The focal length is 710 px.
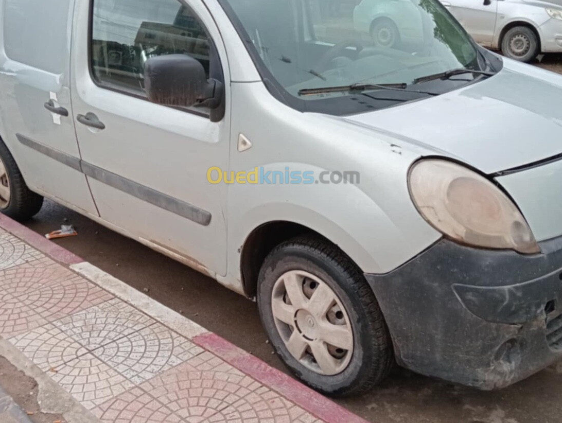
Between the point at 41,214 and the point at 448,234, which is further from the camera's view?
the point at 41,214

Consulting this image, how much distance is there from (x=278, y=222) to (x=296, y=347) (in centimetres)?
56

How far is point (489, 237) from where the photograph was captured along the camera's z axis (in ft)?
8.29

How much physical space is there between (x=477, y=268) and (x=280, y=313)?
38.4 inches

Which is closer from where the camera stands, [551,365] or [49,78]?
[551,365]

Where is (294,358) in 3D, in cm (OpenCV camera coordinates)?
(6, 65, 318)

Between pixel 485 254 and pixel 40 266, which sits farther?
pixel 40 266

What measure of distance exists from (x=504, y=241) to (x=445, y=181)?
29cm

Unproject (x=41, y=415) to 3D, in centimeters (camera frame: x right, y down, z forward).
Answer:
(-95, 81, 287)

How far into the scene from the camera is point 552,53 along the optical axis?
12.4 meters

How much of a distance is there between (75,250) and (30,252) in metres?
0.45

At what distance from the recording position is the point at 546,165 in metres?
2.71

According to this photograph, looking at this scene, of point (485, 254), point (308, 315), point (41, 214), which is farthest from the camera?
point (41, 214)

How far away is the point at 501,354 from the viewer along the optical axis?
2638 mm

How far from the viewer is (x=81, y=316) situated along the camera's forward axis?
11.8 ft

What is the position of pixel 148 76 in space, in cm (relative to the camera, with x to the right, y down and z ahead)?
(-55, -56, 293)

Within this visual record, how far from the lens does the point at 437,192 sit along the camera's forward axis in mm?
2550

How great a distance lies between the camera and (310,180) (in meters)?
2.79

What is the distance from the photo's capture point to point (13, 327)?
3.50 metres

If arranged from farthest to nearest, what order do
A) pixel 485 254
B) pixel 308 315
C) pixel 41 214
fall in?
pixel 41 214 → pixel 308 315 → pixel 485 254

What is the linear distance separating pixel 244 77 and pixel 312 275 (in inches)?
34.7

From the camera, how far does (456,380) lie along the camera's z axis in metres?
2.71

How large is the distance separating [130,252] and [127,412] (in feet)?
6.47
